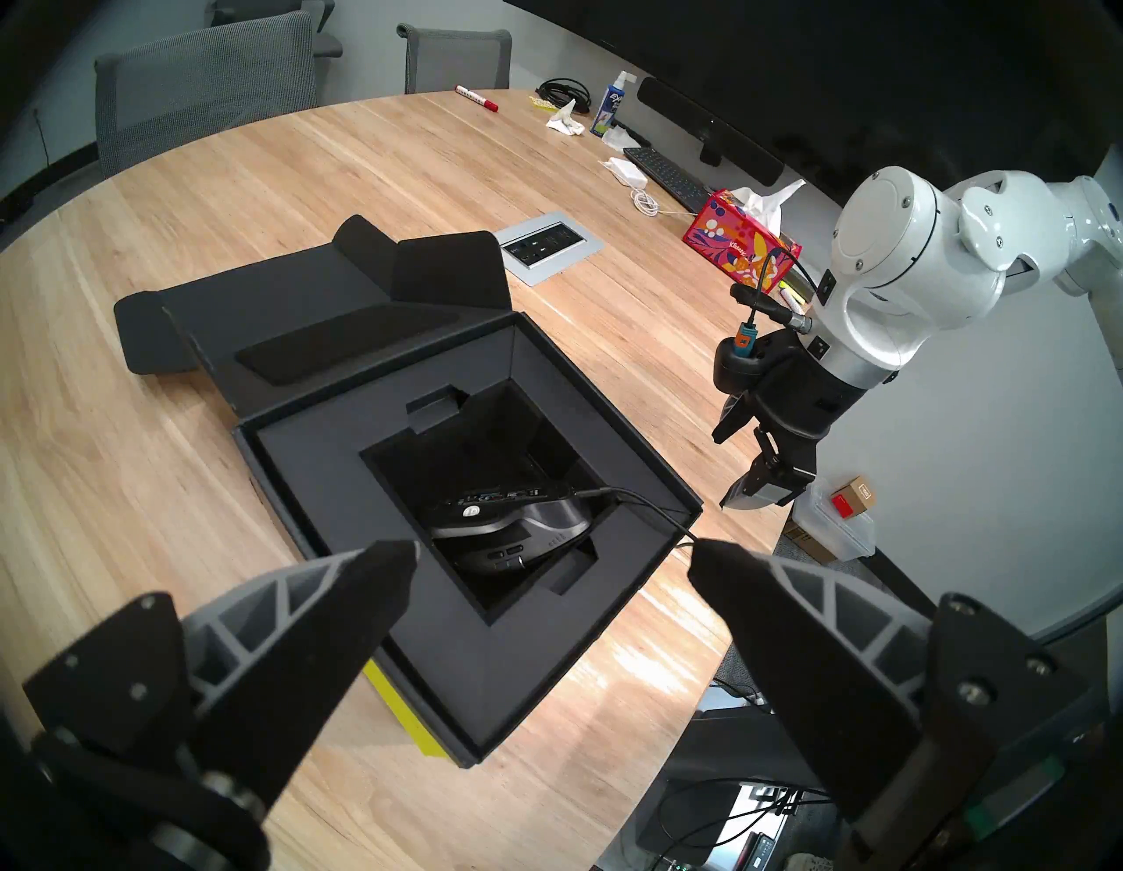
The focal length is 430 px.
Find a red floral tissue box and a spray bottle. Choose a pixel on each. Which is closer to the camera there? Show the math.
Red floral tissue box: pixel (723, 234), depth: about 88.1 cm
Spray bottle: pixel (614, 95), depth: about 106.9 cm
Comparison: 88.1 < 106.9
Answer: red floral tissue box
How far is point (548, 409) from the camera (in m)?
0.313
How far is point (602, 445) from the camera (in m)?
0.313
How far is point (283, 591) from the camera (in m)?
0.072
